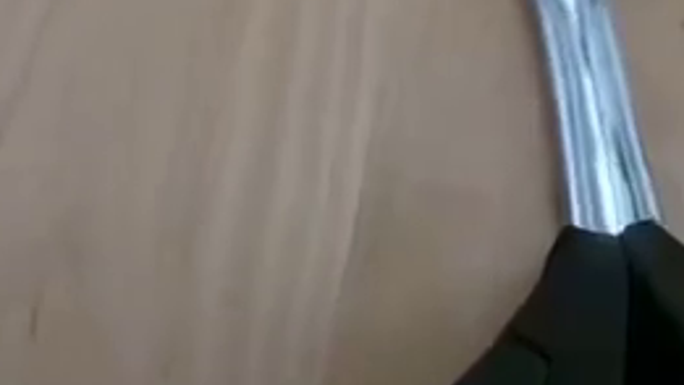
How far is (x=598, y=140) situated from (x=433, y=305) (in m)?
0.02

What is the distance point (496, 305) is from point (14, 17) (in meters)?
0.05

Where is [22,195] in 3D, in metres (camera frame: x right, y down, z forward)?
(-0.028, 0.000, 0.084)

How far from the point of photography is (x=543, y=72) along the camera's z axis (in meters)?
0.08

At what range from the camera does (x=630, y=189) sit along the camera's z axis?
3.13 inches

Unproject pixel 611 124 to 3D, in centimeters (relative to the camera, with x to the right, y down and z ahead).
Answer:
(2.7, -0.7, 8.1)

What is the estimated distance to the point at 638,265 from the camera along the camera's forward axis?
7.7 centimetres

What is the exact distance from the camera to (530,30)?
0.08 m

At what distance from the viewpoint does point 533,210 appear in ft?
0.26

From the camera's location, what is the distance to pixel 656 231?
7.7 centimetres

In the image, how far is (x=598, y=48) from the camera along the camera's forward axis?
8.1 cm

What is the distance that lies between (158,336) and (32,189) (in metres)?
0.02

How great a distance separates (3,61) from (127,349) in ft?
0.10

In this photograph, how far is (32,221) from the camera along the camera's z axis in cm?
8.4

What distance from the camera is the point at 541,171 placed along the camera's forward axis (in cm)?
8.1

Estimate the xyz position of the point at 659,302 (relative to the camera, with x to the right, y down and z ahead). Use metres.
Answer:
(0.029, 0.010, 0.075)
